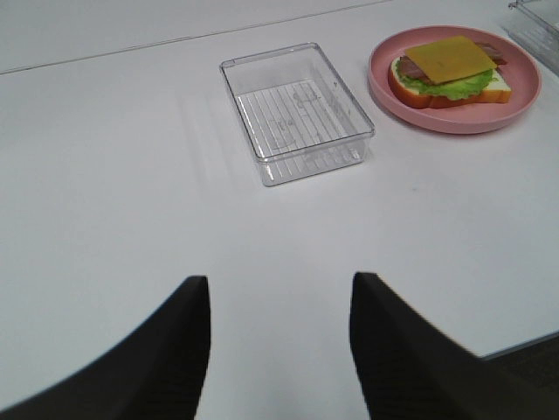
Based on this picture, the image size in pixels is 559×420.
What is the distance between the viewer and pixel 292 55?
572 mm

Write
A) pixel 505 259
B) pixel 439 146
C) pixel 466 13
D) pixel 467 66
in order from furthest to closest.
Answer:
pixel 466 13 > pixel 467 66 > pixel 439 146 > pixel 505 259

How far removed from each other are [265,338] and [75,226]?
235 millimetres

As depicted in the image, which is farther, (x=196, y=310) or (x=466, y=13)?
(x=466, y=13)

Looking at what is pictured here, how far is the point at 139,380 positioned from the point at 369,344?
0.055 m

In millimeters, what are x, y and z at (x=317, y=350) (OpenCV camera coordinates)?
(33, 131, 356)

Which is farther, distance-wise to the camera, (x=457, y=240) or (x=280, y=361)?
(x=457, y=240)

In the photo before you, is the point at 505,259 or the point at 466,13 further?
the point at 466,13

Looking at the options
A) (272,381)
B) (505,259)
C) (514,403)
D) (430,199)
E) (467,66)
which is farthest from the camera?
(467,66)

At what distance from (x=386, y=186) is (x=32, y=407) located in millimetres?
438

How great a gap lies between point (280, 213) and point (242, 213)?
0.133 ft

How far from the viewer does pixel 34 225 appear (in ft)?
1.496

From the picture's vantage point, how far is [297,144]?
0.519 meters

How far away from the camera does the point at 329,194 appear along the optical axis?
0.466 metres

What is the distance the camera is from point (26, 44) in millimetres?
698

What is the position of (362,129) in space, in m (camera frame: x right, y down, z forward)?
(0.095, -0.070, 0.488)

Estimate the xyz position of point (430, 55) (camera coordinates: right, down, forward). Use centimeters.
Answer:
(19.8, -17.6, 56.4)

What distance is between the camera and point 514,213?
0.438 meters

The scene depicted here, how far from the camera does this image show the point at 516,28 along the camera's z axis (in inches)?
25.84

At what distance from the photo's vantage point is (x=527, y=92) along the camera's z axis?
20.88 inches

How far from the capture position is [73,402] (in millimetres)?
63

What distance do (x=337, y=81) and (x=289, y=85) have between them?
9.6cm

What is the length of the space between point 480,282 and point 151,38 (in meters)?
0.585
